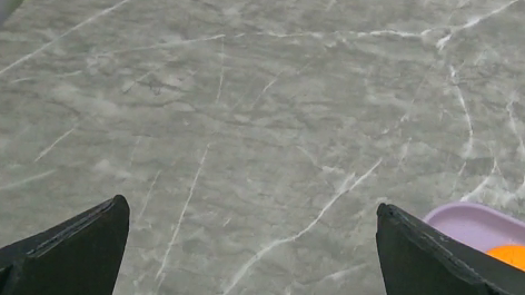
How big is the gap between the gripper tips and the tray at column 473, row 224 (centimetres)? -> 16
